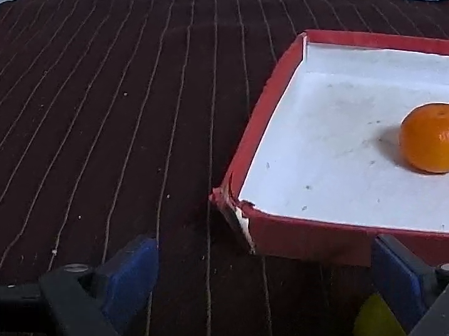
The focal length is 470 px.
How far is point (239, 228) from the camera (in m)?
0.196
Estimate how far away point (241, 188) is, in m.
0.210
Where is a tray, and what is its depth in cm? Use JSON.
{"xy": [317, 179], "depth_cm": 25.3}
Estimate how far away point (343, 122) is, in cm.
29.9
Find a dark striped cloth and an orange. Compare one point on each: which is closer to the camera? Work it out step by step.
Dark striped cloth: at (83, 122), depth ~ 30.9 cm
Orange: at (434, 134), depth ~ 24.1 cm
Depths: 24.1 < 30.9
Closer to the camera: orange
